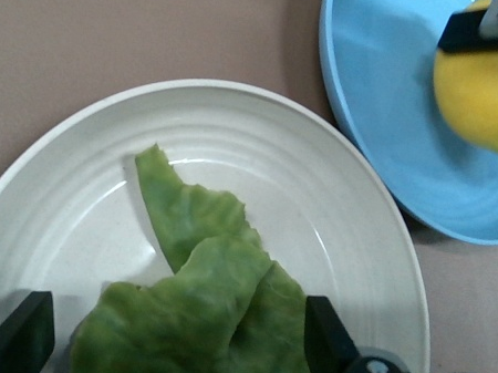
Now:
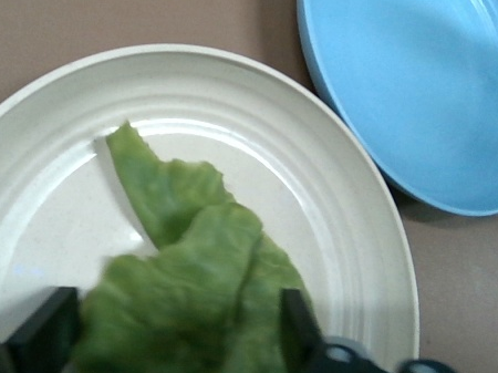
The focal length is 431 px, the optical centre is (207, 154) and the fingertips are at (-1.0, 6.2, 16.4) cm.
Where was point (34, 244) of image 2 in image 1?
[66, 266]
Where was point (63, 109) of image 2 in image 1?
[96, 139]
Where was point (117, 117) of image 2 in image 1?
[146, 145]
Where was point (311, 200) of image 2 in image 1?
[327, 228]
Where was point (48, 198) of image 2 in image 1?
[79, 223]
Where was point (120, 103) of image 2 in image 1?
[149, 132]
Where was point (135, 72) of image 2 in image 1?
[164, 104]
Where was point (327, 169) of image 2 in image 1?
[343, 199]
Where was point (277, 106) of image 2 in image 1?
[297, 137]
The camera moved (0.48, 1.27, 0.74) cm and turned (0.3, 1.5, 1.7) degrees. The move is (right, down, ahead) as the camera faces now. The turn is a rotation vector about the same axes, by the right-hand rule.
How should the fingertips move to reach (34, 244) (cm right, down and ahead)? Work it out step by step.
Same point in image 1: (66, 266)
Lens distortion: small
Corrected for the turn = (66, 266) rotated by (-0.3, -1.5, -1.7) degrees = (57, 274)
Parallax in y = 274 - 244 = 30 px
Pixels from centre = 274 - 154 = 120 px
Depth = (focal length · move down - pixels from centre · move ahead) / parallax = (431 · 1.27 - 120 · 0.74) / 30 = (547.37 - 88.8) / 30 = 458.57 / 30 = 15.3 cm
Right of the camera = (x - centre x) · depth / focal length = (34 - 207) · 15.3 / 431 = -6.1 cm
Down from the camera = (y - centre y) · depth / focal length = (244 - 154) · 15.3 / 431 = 3.2 cm
From the fingertips = (right, down, depth) - fingertips = (-6.1, 3.2, 15.3) - (-1.0, 6.2, 16.4) = (-5.1, -3.0, -1.1) cm
Between the fingers? no
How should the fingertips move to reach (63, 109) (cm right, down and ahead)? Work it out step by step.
Same point in image 1: (96, 139)
Lens distortion: small
Corrected for the turn = (96, 139) rotated by (-0.3, -1.5, -1.7) degrees = (84, 145)
Parallax in y = 145 - 109 = 36 px
Pixels from centre = 145 - 154 = -9 px
Depth = (focal length · move down - pixels from centre · move ahead) / parallax = (431 · 1.27 - (-9) · 0.74) / 36 = (547.37 - (-6.66)) / 36 = 554.03 / 36 = 15.4 cm
Right of the camera = (x - centre x) · depth / focal length = (63 - 207) · 15.4 / 431 = -5.1 cm
Down from the camera = (y - centre y) · depth / focal length = (109 - 154) · 15.4 / 431 = -1.6 cm
From the fingertips = (right, down, depth) - fingertips = (-5.1, -1.6, 15.4) - (-1.0, 6.2, 16.4) = (-4.1, -7.8, -1.0) cm
Between the fingers? no
